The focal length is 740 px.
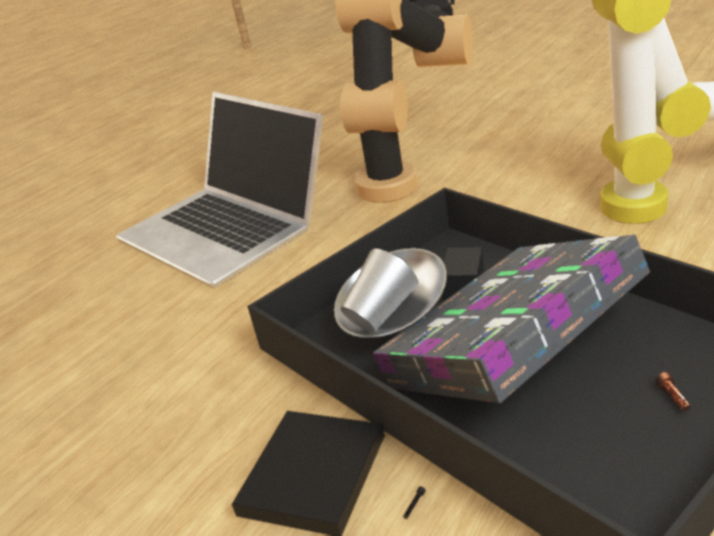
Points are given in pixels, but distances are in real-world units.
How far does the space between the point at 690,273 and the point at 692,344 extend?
8.8 cm

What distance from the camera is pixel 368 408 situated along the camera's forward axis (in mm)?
872

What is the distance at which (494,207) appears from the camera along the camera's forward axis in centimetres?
112.9

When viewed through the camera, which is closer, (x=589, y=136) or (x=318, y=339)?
(x=318, y=339)

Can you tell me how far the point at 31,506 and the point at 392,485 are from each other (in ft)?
1.39

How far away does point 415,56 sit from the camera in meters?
1.39

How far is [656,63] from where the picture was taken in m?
1.05

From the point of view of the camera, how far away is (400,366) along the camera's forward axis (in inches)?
34.53

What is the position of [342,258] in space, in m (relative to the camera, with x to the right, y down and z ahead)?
(-0.021, -0.013, 1.091)

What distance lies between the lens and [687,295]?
3.064ft

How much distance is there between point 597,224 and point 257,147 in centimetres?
63.0

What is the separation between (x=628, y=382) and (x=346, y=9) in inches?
30.53

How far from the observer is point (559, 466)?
2.547 ft

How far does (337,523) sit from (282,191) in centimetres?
73.3

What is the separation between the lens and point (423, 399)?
89.8 centimetres

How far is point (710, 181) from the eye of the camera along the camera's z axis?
1.23m

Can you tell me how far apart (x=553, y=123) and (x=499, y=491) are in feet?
3.26

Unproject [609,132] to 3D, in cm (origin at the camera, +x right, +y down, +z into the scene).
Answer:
(39.8, -21.4, 115.1)

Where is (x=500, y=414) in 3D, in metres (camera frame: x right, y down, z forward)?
(0.168, 0.171, 0.854)
